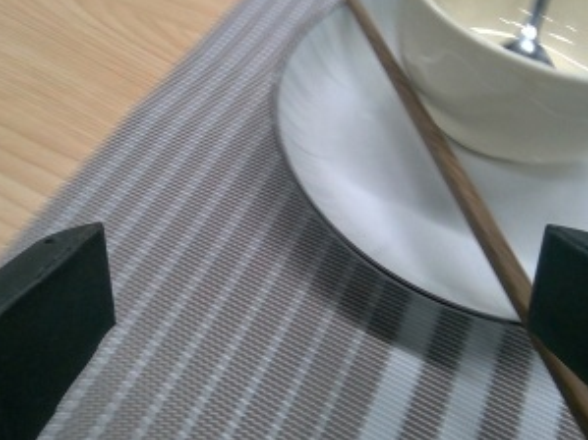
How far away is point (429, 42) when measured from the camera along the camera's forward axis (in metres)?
0.142

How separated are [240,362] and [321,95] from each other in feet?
0.396

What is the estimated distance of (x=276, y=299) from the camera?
16.1cm

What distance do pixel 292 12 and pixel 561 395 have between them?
0.227 m

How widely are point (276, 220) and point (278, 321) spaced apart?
4.2 centimetres

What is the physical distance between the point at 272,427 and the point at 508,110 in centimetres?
12.7

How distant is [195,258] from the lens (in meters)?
0.169

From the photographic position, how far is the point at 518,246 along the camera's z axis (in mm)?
166

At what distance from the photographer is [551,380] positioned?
0.149 metres

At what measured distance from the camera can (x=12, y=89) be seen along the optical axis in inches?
8.43

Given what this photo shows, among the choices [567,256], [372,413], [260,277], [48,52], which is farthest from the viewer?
[48,52]

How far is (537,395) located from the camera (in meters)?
0.146

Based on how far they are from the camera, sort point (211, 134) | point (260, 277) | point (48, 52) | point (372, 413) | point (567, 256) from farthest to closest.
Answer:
point (48, 52)
point (211, 134)
point (260, 277)
point (372, 413)
point (567, 256)

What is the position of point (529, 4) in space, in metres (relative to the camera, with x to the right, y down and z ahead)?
(0.102, -0.093, 0.186)

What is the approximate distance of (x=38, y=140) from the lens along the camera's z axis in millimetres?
198

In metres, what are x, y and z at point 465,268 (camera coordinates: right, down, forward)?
(0.063, 0.018, 0.160)

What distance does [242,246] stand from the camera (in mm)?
172

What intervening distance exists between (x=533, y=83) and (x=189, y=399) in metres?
0.145

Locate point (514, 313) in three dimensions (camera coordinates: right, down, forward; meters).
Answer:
(0.068, 0.029, 0.133)

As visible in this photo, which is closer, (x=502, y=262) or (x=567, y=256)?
(x=567, y=256)

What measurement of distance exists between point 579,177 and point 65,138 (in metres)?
0.230

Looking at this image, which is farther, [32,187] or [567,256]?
[32,187]

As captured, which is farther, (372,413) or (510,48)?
(510,48)
